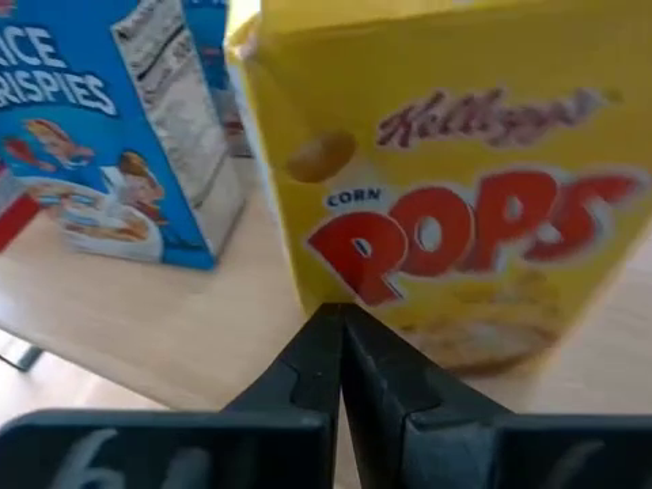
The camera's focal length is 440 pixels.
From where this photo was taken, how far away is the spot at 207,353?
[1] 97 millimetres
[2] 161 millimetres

[2] 161 millimetres

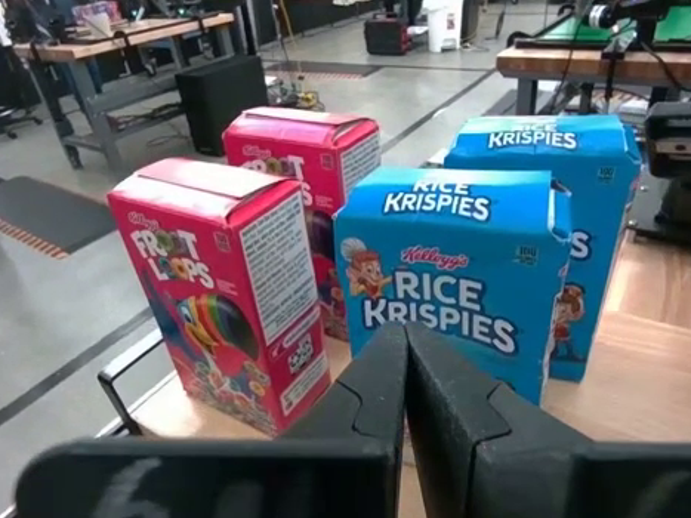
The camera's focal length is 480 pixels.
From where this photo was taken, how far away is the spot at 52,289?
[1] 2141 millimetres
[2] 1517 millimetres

[1] 2141 millimetres

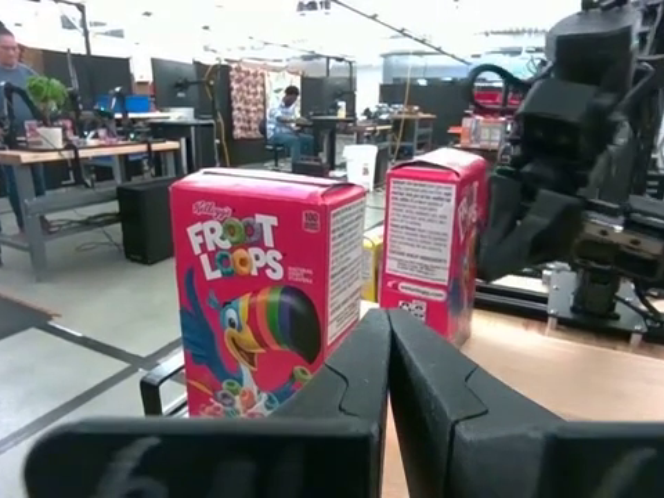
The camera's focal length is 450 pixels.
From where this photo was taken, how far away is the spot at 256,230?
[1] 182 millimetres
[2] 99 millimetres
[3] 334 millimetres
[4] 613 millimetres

[1] 182 millimetres

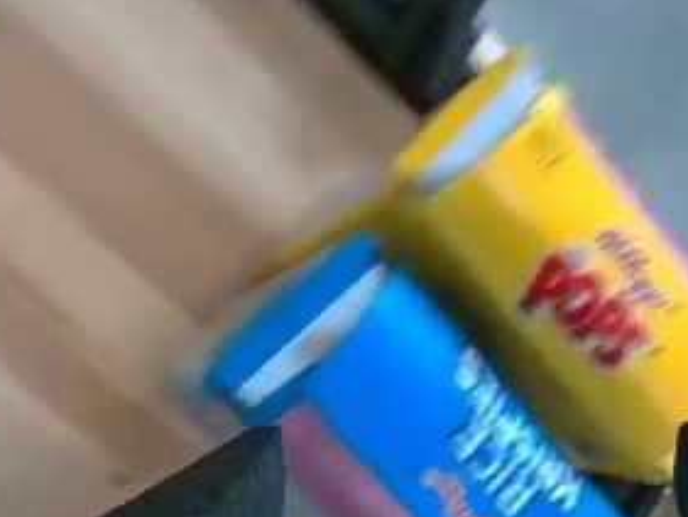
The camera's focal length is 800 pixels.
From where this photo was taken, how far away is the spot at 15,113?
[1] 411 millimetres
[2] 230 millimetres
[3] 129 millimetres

[2] 230 millimetres

